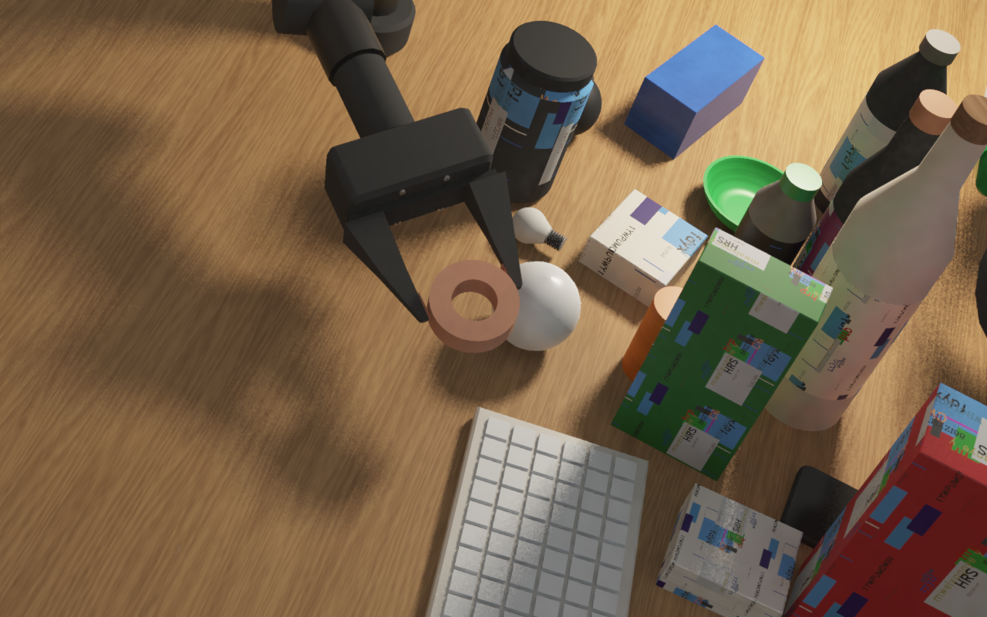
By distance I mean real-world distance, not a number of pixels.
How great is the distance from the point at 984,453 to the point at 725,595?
212 mm

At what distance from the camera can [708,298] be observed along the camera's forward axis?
105.8cm

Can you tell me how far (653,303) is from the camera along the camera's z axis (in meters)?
1.164

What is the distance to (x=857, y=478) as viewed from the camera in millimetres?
1203

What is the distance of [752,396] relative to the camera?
1.096 m

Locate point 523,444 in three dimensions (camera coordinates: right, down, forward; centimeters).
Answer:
(2.1, 9.6, 111.6)

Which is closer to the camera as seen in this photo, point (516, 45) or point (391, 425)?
point (391, 425)

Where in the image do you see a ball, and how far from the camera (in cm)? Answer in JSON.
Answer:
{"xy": [544, 307], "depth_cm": 115.1}

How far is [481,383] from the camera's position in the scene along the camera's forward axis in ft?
3.822

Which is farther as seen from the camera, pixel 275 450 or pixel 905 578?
pixel 275 450

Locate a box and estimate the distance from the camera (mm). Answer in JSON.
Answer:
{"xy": [721, 354], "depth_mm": 1084}

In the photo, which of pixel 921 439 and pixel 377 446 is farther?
pixel 377 446

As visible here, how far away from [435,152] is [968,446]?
0.414 metres

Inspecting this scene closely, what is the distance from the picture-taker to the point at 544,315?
3.780ft

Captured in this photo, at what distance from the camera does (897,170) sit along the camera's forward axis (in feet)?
3.857

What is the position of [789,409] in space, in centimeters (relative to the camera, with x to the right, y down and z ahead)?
(22.6, 7.7, 120.9)

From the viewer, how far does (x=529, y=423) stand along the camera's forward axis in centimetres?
113.7

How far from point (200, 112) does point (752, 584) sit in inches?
22.47

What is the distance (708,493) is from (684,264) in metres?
0.224
